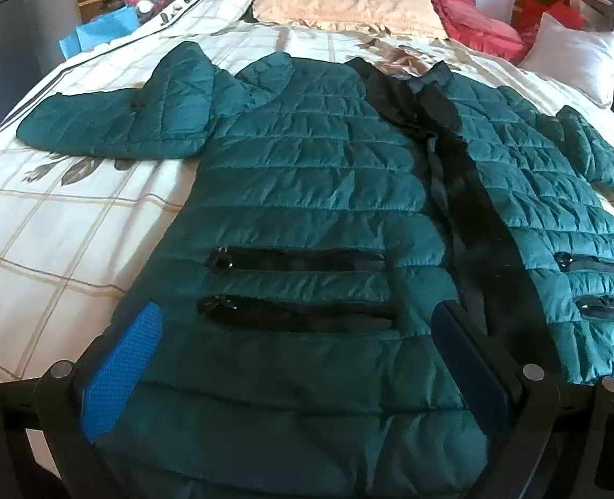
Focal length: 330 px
Operator: Distance of the surface at (478,137) from the lens? Answer in cm. Roughly is fine. Just the number.
Robot: 32
Operator: Distance of the surface at (526,148) from the lens? Answer in cm. Roughly is fine. Just the number.
Robot: 31
Operator: Distance of the surface at (191,329) from the lens? Answer in cm. Roughly is fine. Just the number.
Robot: 17
Operator: Distance of the surface at (486,420) from the lens? Answer in cm. Roughly is fine. Just the number.
Robot: 7
